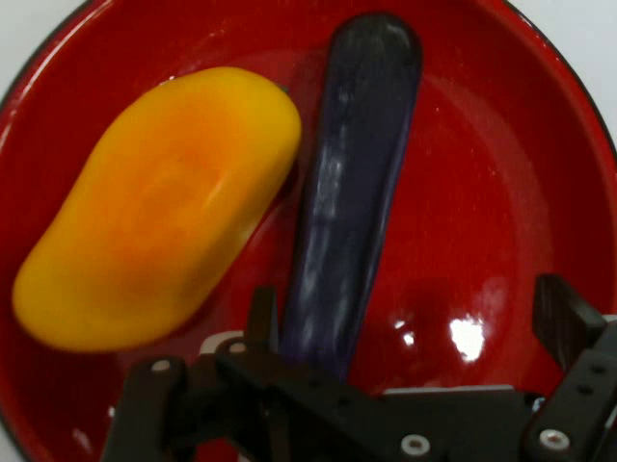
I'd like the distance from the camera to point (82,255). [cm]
about 18.3 centimetres
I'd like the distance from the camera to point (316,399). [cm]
about 10.9 centimetres
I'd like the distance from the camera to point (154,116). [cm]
about 19.2 centimetres
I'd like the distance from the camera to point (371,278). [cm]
about 20.1 centimetres
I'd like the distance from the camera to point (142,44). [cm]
about 23.0 centimetres
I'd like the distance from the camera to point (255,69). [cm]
about 24.1 centimetres
